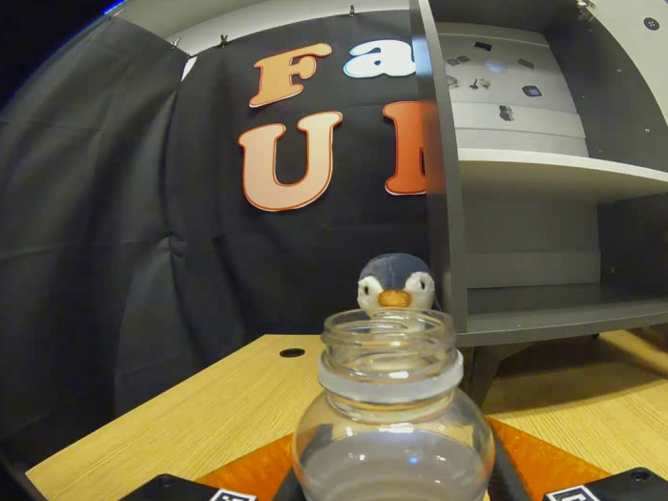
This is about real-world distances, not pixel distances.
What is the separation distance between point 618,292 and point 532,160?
0.345 m

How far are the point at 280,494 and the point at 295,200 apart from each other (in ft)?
2.733

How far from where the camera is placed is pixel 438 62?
0.291 meters

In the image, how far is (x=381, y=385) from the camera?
0.078 meters

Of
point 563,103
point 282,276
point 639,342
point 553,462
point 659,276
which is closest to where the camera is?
point 553,462

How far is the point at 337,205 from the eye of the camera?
0.830 meters

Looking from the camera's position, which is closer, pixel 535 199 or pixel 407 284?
pixel 407 284

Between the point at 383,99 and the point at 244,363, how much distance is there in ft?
2.860

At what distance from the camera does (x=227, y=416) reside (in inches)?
14.69

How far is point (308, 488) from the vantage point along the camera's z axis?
0.071 metres

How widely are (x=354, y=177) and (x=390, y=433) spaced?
0.796 meters

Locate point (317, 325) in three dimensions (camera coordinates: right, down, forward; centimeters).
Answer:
(-5.3, 24.0, 85.9)

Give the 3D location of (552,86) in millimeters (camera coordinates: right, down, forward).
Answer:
(493, -505, 521)

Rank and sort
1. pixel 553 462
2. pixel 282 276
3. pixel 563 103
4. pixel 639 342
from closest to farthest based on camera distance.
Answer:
1. pixel 553 462
2. pixel 639 342
3. pixel 563 103
4. pixel 282 276

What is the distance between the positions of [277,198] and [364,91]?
0.456m

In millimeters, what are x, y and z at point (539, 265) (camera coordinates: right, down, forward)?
(408, 25, 521)

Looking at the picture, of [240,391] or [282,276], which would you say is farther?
[282,276]

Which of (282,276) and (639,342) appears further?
(282,276)

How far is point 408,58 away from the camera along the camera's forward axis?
82.8cm

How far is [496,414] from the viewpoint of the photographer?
0.298 meters

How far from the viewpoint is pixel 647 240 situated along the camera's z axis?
0.312 meters

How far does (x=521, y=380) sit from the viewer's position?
37.9 cm

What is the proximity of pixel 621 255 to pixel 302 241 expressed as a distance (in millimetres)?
774
